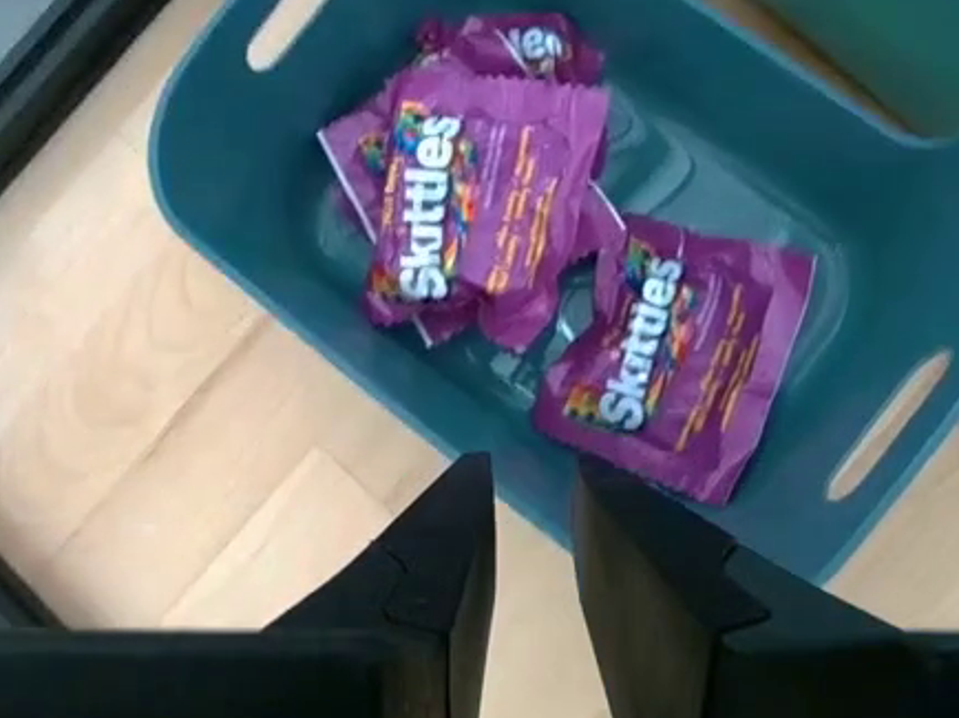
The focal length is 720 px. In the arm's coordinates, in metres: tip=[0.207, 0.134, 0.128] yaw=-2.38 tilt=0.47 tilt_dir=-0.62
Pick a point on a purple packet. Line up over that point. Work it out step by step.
Purple packet: at (657, 394)
Going straight down, the gripper lands at: (548, 467)
Gap right in the image ≈ 0.033 m
Gap up in the image ≈ 0.022 m
Image right, in the arm's axes = (cos(yaw), sin(yaw)) = (cos(-2.38), sin(-2.38)) = (-0.724, -0.690)
Image up, in the arm's axes = (-sin(yaw), cos(yaw)) = (0.690, -0.724)
Move = gap right · image right + gap up · image up = 0.033 · (-0.724, -0.690) + 0.022 · (0.690, -0.724) = (-0.009, -0.039) m
New position = tip + move = (0.207, 0.134) + (-0.009, -0.039) = (0.198, 0.095) m
Distance to move = √((-0.009)² + (-0.039)²) = 0.040 m
Lined up before the move (within 0.02 m)? 0.040 ≥ 0.02, so no
